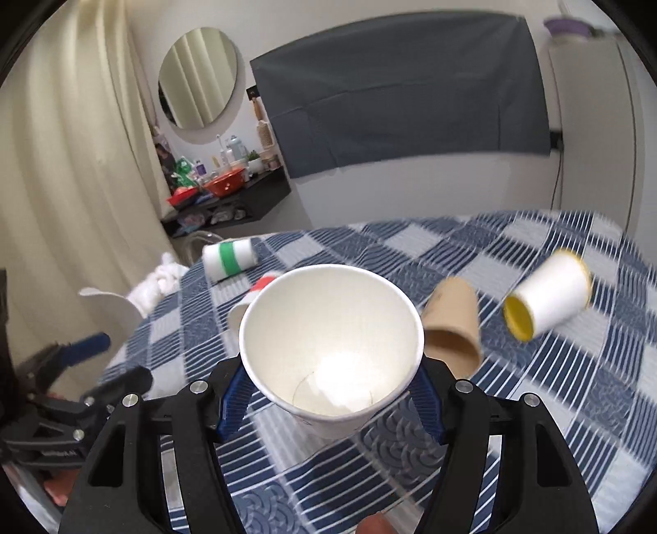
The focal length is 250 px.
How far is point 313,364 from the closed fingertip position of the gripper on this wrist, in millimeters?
20

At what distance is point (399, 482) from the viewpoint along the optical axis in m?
0.14

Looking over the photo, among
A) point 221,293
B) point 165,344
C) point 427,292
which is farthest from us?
point 221,293

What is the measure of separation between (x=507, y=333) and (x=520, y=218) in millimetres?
263

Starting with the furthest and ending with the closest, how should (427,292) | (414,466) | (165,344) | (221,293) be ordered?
(221,293) → (165,344) → (427,292) → (414,466)

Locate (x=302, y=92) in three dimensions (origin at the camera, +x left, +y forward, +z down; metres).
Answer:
(0.100, 0.810, -0.716)

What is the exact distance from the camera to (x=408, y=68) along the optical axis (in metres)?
0.64

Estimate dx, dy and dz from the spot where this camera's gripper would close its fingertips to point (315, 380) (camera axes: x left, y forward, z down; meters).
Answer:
(0.008, 0.007, 0.025)

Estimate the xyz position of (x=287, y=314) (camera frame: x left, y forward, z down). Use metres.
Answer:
(0.019, 0.117, 0.019)

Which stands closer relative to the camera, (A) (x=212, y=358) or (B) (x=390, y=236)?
(A) (x=212, y=358)

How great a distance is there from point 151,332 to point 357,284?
447 mm

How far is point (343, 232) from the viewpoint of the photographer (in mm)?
478

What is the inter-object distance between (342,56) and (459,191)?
2.270 feet

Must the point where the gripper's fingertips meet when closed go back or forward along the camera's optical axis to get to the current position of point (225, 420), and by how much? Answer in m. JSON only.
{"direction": "back", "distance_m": 0.066}

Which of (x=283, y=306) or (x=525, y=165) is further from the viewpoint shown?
(x=525, y=165)

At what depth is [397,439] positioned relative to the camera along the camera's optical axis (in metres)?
0.17

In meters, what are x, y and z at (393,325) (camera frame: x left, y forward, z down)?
(-0.030, 0.112, 0.024)

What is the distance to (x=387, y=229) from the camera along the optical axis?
0.44 meters

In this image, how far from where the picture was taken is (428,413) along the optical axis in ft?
0.24

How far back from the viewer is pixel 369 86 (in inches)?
28.48

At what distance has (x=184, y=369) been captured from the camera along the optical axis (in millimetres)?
289

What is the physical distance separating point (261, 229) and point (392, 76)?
962 mm

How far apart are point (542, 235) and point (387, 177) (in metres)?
0.72

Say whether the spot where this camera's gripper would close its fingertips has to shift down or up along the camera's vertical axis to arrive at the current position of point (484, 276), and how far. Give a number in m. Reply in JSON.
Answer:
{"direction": "up", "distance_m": 0.033}

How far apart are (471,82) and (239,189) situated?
957mm

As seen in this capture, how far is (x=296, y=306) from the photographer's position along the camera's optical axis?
0.389 feet

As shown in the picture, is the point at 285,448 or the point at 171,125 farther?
the point at 171,125
